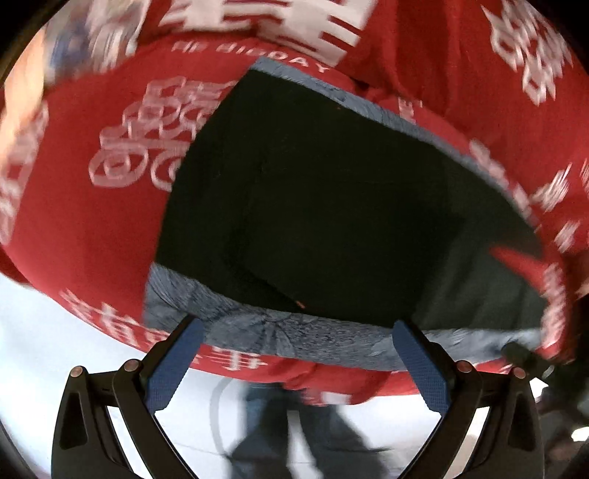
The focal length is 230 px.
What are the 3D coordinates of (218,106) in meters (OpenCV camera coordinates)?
(-0.087, -0.160, 0.206)

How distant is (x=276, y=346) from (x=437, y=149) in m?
0.366

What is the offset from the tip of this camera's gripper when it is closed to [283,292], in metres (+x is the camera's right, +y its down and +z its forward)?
(-0.011, 0.000, 0.056)

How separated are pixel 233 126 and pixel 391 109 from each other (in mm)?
286

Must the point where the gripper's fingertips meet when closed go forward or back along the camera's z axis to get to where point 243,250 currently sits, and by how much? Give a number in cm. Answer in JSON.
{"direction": "forward", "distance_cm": 5.2}

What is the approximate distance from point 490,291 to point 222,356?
357mm

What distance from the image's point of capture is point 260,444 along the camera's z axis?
0.326 metres

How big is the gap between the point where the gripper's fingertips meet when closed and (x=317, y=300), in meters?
0.066

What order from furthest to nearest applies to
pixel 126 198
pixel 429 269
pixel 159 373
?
pixel 429 269 > pixel 126 198 > pixel 159 373

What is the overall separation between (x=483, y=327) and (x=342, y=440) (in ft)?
1.046

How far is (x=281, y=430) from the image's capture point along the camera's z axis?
372mm

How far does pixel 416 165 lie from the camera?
0.865 ft

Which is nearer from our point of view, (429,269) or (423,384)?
(423,384)

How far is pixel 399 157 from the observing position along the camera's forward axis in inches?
10.21

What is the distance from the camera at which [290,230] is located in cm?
19.4

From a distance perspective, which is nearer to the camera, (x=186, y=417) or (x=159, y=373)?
(x=159, y=373)

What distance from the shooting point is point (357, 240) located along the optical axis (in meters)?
0.208

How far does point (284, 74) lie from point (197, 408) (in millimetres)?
915

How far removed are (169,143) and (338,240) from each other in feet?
0.642

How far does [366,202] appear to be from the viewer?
22.0 cm

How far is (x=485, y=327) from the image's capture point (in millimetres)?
235

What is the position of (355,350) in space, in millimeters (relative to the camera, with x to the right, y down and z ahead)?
(56, 95, 197)

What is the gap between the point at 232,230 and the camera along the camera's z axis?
182mm

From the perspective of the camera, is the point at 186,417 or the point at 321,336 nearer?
the point at 321,336

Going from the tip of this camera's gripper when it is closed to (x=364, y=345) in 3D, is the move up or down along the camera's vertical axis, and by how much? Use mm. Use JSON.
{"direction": "down", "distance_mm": 56}

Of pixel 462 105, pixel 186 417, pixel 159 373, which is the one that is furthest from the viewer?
pixel 186 417

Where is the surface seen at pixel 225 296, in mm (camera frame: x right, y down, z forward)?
(-57, 37, 176)
